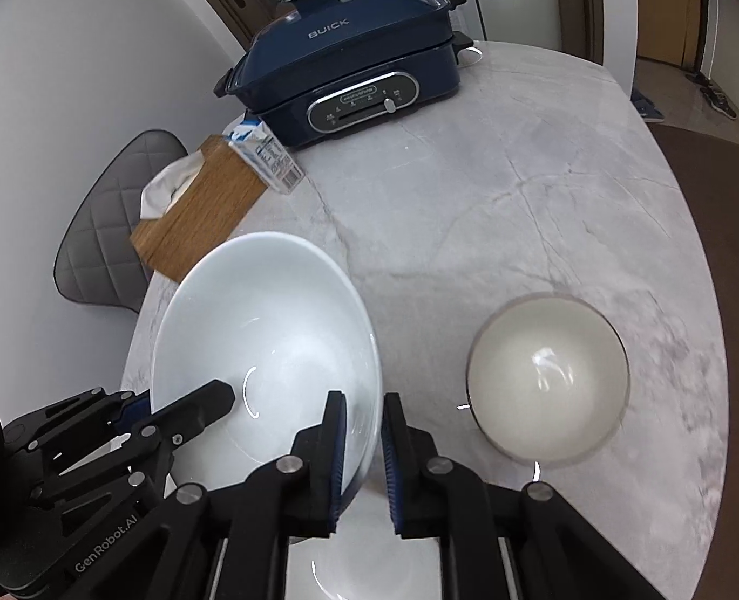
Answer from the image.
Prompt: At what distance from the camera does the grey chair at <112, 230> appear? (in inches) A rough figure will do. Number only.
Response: 24

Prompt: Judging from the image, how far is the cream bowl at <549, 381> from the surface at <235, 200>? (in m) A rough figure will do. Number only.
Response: 0.41

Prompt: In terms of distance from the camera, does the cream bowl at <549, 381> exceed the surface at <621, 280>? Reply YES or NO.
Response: NO

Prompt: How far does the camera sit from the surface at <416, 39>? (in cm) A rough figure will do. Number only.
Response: 29

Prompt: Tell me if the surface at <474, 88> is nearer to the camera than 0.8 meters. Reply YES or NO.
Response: YES

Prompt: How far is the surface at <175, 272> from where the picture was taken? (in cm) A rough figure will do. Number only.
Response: 38

